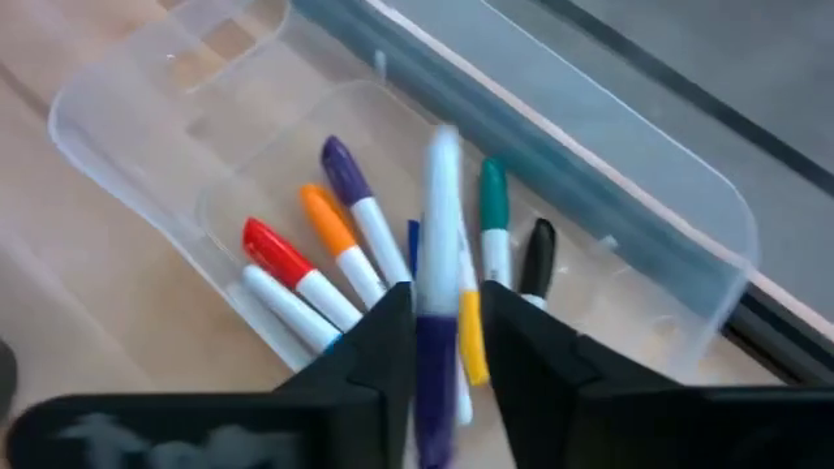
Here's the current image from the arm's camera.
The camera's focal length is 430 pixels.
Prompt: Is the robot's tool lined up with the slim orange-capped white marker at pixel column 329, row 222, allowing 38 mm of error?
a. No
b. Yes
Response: a. No

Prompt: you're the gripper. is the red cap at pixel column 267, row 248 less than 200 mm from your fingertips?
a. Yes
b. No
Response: a. Yes

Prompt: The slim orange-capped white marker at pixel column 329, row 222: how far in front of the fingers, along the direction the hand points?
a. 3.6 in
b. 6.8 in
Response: a. 3.6 in

